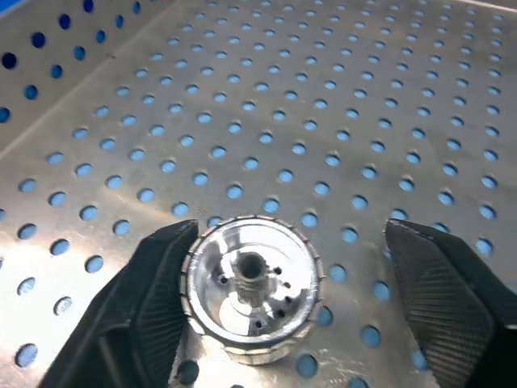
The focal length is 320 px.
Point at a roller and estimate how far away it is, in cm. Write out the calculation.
Location: (252, 286)
Edge pixels: (194, 242), (310, 328)
Span in pixels = √((310 - 194)² + (328 - 242)²) = 144 px
Real span ≈ 3.8 cm
Distance from the camera = focal length · real span / span in pixels = 320 · 3.8 / 144 = 8.4 cm
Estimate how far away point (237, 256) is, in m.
0.09
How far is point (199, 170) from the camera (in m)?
0.14
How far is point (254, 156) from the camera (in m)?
0.14
